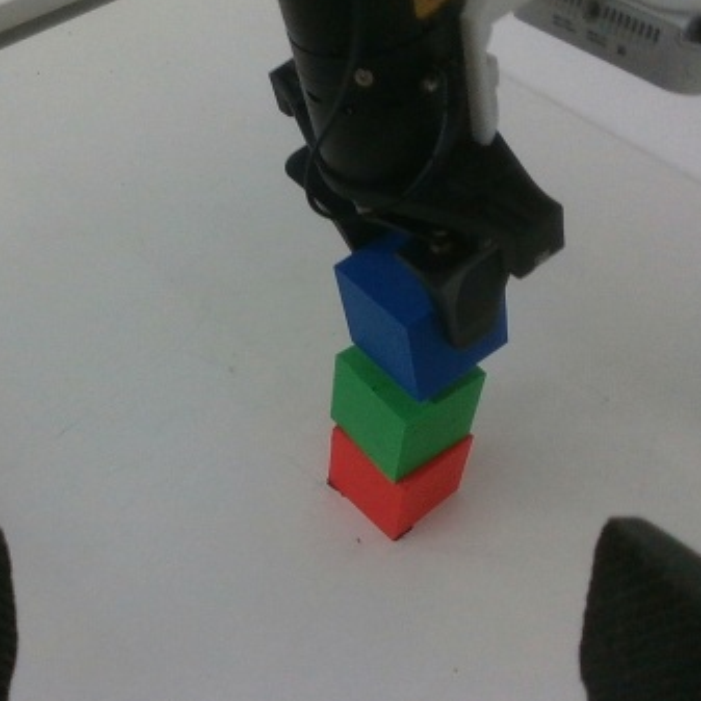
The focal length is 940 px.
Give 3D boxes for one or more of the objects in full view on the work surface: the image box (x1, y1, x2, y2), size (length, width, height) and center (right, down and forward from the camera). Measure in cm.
- red cube: [329, 426, 472, 541]; [6.6, 3.3, 5.1]; [2.3, 7.0, 48.0] cm

